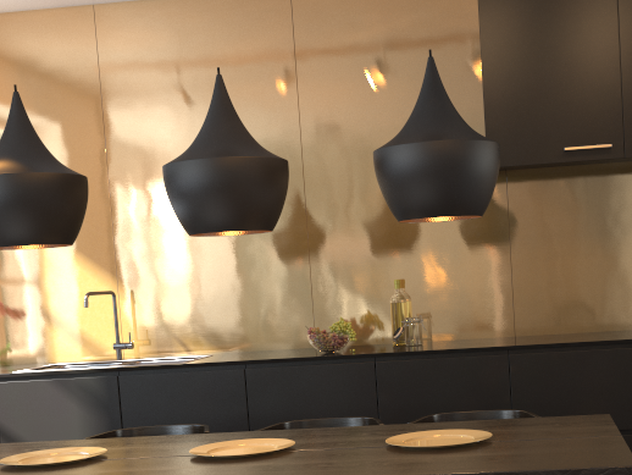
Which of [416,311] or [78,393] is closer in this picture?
[78,393]

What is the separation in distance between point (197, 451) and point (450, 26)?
298 centimetres

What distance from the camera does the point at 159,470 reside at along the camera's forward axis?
3.36 metres

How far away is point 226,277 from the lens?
5.93 meters

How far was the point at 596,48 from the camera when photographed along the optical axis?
16.8 feet

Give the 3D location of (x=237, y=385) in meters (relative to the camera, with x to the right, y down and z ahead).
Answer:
(-0.38, 0.71, 5.17)

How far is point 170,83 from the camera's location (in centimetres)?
601

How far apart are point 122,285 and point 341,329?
4.61 feet

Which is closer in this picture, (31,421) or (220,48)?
(31,421)

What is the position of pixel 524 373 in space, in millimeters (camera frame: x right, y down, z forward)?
(961, 622, 4911)

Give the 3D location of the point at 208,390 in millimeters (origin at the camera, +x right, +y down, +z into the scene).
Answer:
(-518, 732, 5200)

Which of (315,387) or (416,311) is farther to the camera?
(416,311)

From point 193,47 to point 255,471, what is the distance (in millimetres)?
3297

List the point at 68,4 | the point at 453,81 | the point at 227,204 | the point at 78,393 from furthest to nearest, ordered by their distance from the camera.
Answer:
the point at 68,4, the point at 453,81, the point at 78,393, the point at 227,204

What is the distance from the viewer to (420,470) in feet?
9.86

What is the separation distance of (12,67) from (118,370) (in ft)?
6.27

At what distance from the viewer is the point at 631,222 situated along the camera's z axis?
552cm

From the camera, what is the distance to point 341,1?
585cm

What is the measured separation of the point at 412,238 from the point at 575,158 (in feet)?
3.34

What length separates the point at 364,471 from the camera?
10.0 ft

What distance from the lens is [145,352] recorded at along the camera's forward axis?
236 inches

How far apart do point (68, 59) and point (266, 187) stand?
296 cm

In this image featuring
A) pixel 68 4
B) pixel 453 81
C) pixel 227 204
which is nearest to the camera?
pixel 227 204
